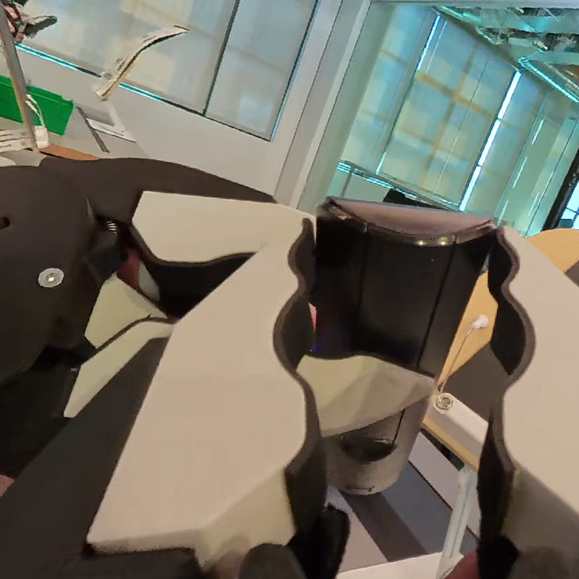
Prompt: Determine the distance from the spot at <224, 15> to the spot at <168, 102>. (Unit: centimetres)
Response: About 92.8 cm, straight-line.

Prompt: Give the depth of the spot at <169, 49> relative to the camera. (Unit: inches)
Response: Close to 190.8 in.

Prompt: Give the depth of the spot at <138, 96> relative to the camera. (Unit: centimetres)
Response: Close to 482.3 cm.

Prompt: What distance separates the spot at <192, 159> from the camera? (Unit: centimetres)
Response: 518.3 cm or so.

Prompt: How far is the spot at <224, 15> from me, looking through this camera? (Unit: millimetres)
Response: The spot at <224, 15> sits about 4884 mm away.

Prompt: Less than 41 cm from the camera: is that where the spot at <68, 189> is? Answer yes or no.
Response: yes

